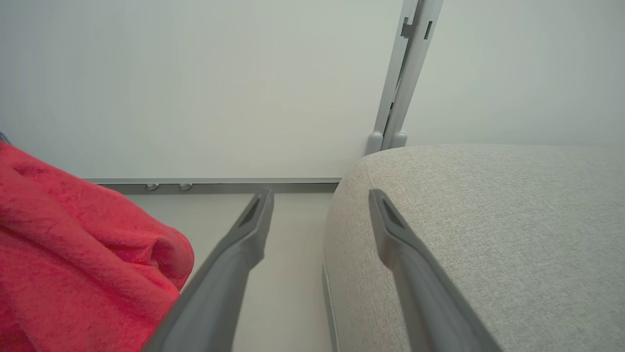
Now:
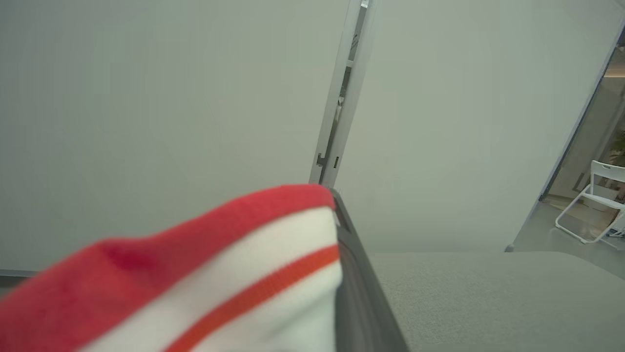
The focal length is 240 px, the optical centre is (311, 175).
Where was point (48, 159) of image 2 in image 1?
[103, 63]
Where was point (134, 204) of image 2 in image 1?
[198, 106]
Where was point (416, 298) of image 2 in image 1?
[565, 189]
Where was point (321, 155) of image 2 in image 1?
[408, 21]
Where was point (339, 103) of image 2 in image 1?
out of view
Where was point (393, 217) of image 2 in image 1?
[496, 106]
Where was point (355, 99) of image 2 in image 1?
out of view
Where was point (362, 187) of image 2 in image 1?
[460, 66]
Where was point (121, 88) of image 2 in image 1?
out of view
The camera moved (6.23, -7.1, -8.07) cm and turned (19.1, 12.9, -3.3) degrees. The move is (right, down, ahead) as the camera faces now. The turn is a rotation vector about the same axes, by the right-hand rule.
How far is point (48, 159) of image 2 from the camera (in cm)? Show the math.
In image 1: (103, 63)
Lens distortion: too large to triangulate
Depth by eye ≈ 51.1 cm
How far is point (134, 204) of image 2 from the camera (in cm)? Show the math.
In image 1: (198, 106)
Lens distortion: small
Without the rotation = (198, 106) rotated by (-19.1, -12.9, 3.3) degrees = (133, 176)
Parallax in y = 176 − 204 = -28 px
Pixels from centre = 176 − 175 = 1 px
Depth = (focal length × move down − pixels from centre × move ahead) / parallax = (240 × (-7.1) − 1 × (-8.07)) / (-28) = (-1704 − (-8.07)) / (-28) = -1695.93 / (-28) = 60.6 cm
